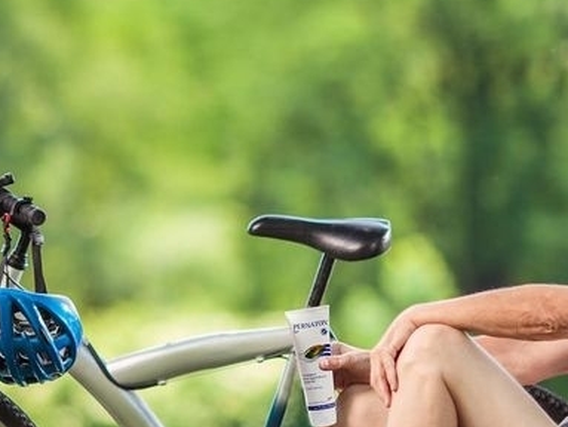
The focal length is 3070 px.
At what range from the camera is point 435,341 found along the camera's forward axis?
6.47 meters

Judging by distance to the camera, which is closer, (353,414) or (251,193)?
(353,414)

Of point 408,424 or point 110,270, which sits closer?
point 408,424

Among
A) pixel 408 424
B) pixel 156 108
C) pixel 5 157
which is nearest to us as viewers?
pixel 408 424

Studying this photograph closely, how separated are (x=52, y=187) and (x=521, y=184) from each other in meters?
4.69

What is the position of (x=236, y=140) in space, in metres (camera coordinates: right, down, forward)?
(-0.53, -0.82, 34.10)

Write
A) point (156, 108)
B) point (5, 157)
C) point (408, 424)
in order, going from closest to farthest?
point (408, 424) < point (5, 157) < point (156, 108)

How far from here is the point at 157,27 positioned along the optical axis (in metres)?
37.5

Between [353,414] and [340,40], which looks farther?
[340,40]

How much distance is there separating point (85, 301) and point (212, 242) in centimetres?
274

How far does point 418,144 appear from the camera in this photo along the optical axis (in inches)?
1267

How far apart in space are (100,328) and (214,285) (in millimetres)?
8355

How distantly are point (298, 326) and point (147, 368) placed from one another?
1.89ft

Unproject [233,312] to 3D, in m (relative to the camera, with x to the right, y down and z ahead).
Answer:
(-0.58, 1.14, 35.37)

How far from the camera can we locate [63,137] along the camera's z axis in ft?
103

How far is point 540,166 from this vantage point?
101 feet

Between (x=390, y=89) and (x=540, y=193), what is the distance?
86.3 inches

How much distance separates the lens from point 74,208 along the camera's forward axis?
32.5 meters

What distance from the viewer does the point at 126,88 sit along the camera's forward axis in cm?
3304

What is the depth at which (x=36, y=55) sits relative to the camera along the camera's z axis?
97.9 feet

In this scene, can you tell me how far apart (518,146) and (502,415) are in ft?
81.2

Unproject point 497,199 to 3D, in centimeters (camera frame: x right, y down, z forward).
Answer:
(213, -14, 3064)

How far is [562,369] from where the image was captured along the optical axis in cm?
761
